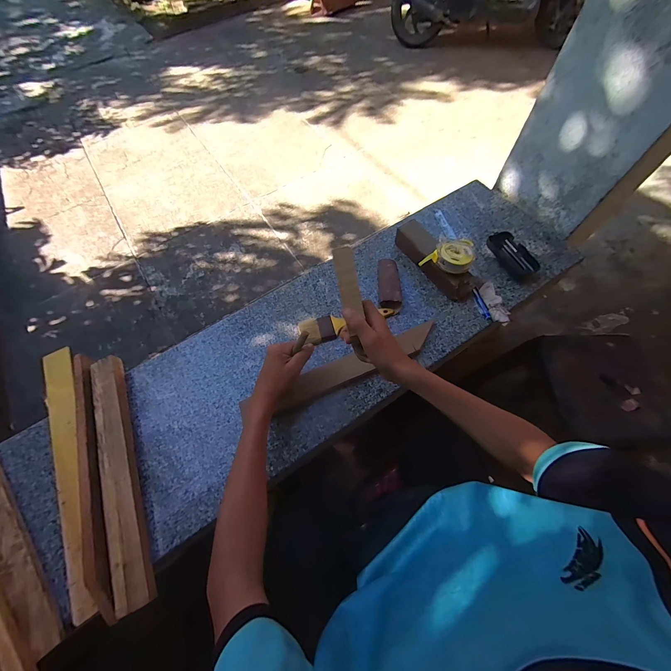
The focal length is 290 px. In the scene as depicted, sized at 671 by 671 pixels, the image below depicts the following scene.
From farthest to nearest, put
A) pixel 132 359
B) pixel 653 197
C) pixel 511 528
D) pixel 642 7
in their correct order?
1. pixel 653 197
2. pixel 132 359
3. pixel 642 7
4. pixel 511 528

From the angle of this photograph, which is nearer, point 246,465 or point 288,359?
point 246,465

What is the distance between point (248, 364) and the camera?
1.729ft

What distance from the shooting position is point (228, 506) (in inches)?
12.94

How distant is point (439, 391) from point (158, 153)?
2.66m

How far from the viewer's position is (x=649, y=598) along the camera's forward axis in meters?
0.17

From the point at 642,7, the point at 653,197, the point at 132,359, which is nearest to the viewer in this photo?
the point at 642,7

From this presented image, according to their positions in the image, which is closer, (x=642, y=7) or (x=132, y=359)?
(x=642, y=7)

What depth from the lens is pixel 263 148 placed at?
2165mm

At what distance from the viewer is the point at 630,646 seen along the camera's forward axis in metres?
0.16

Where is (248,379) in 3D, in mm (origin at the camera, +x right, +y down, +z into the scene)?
(-152, 77, 515)

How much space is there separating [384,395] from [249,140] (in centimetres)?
243.1

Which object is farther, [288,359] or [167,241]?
[167,241]

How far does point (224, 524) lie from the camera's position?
12.58 inches

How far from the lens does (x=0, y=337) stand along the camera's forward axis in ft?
4.72

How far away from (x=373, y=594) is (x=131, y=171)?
8.825 feet

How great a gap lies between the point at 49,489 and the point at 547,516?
654mm

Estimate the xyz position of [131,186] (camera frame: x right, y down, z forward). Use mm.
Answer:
(-1385, -1011, 1989)

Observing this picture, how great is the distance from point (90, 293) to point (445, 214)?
186.2 centimetres

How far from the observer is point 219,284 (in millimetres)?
1625

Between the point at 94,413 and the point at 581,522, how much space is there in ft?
2.06

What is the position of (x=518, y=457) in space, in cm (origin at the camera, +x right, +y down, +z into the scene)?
(21.6, 14.4, 34.6)

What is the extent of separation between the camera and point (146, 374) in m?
0.52
